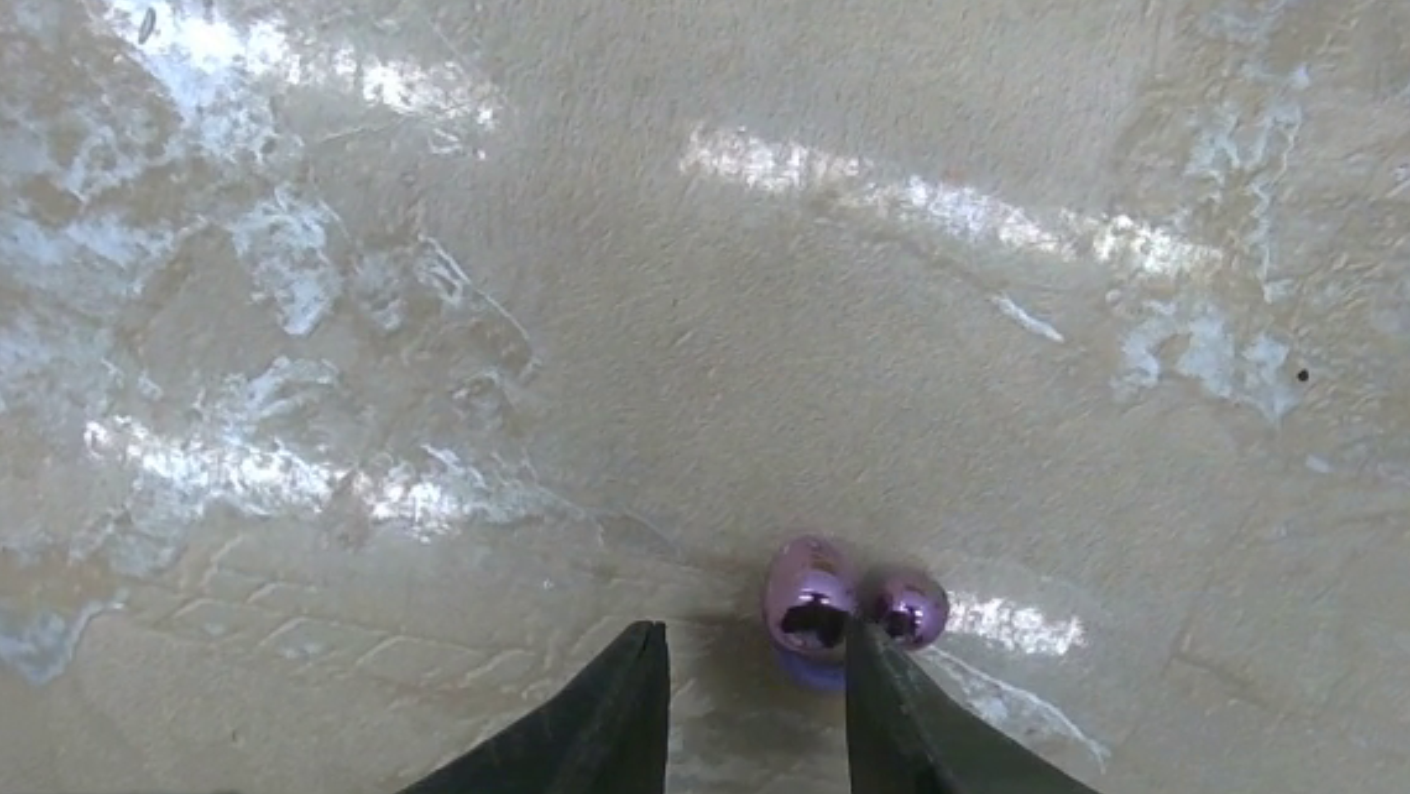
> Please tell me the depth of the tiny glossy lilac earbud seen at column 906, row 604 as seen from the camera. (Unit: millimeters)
Approximately 156 mm
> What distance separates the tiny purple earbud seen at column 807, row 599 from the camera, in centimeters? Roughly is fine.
Approximately 15 cm
